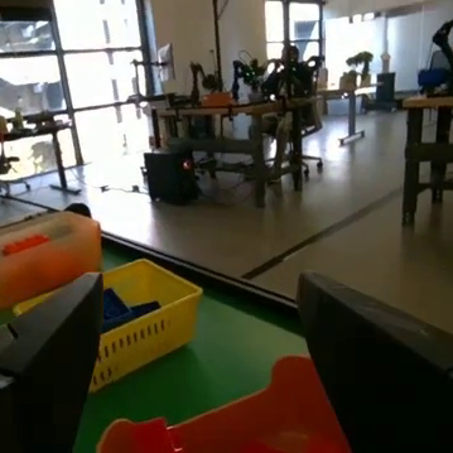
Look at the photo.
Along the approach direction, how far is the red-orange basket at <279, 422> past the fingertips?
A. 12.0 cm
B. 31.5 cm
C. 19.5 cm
A.
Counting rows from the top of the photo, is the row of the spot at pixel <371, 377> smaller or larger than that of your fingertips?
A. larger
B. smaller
A.
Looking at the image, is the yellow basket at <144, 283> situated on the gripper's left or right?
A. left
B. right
A.
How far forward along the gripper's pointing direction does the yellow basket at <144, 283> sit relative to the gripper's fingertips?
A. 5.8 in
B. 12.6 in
B.
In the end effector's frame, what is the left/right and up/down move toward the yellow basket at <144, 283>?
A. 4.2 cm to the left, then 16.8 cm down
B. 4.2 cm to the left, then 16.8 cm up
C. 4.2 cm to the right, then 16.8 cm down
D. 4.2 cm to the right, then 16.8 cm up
A.
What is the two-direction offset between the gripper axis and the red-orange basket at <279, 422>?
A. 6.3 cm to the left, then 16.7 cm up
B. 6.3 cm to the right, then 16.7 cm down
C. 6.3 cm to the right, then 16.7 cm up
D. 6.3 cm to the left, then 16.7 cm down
B.
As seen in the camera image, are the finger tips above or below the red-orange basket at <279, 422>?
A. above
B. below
A.
